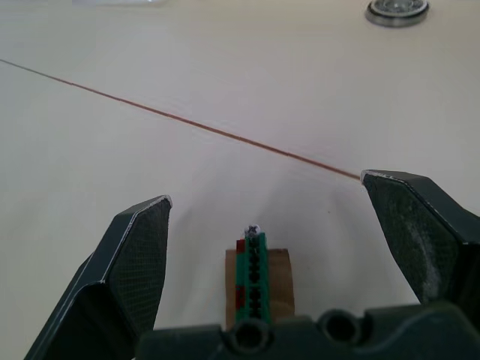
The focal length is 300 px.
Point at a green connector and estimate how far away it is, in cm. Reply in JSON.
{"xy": [256, 284], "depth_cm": 9.5}
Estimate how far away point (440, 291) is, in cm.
6.3
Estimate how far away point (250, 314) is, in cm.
9.1
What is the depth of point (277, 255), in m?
0.11
